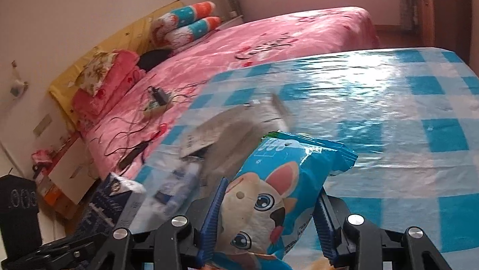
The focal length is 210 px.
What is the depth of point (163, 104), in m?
0.779
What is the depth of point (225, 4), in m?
2.726
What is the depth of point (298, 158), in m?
0.106
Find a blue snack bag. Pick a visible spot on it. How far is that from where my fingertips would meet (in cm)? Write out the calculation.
Where the fingertips would meet: at (272, 186), depth ≈ 12.9 cm
Blue snack bag: at (269, 201), depth ≈ 9.2 cm
Forward = object depth − fingertip depth = 9.2 − 12.9 = -3.7 cm
Right of the fingertips ≈ -0.2 cm
Down from the fingertips ≈ -0.3 cm
Distance = √(forward² + right² + down²) = √((-3.7)² + (-0.2)² + (-0.3)²) = 3.7 cm
